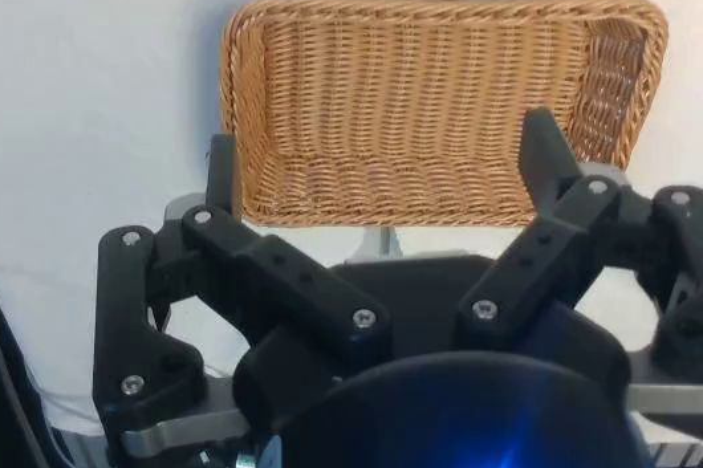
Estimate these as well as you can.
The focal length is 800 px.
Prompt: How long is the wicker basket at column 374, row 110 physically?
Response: 297mm

